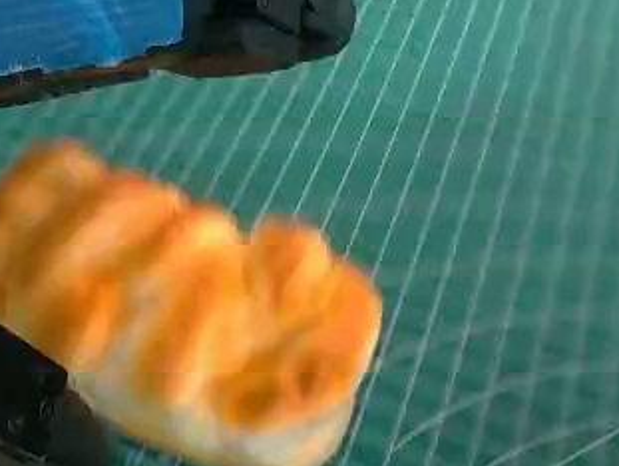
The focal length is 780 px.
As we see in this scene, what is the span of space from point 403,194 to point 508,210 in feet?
0.11

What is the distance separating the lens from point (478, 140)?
0.896 ft

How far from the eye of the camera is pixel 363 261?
242 millimetres

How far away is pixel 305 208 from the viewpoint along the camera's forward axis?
0.25 m

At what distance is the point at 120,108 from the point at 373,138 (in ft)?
0.29

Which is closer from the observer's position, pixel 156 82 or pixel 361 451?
pixel 361 451

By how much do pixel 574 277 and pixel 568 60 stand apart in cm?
9.4

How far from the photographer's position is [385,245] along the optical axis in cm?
24.6

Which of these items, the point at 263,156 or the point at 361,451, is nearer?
the point at 361,451

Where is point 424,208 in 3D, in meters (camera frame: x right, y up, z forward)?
(0.036, 0.008, 0.255)

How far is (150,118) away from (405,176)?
9.0 centimetres

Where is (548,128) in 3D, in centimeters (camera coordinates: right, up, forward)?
(8.0, 3.6, 27.8)

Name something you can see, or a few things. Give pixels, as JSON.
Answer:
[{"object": "long braided bread", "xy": [176, 311]}]

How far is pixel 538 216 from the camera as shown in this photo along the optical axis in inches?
10.08

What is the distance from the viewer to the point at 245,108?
0.28 metres

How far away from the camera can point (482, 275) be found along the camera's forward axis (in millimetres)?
242

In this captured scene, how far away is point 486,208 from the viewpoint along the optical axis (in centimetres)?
25.7
